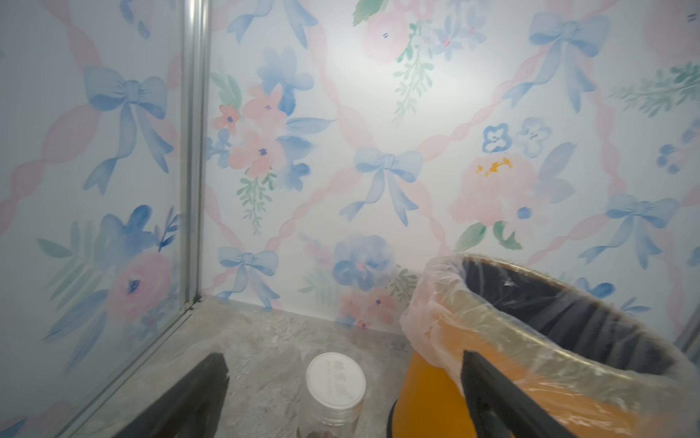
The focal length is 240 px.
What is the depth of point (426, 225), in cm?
56.2
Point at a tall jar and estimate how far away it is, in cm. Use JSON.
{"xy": [334, 387], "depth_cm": 24.1}
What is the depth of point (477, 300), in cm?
24.3
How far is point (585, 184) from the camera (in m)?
0.528
